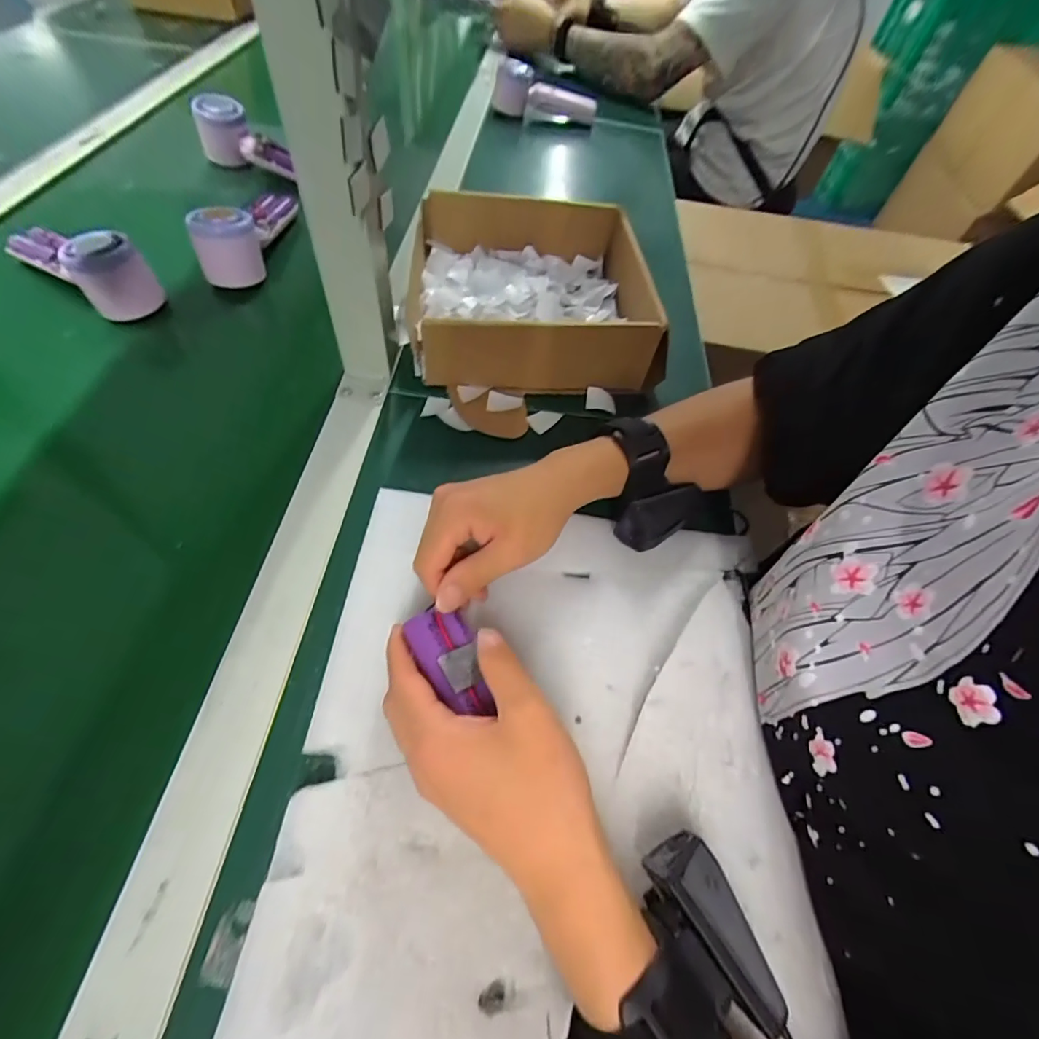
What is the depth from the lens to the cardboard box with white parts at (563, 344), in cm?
47.5
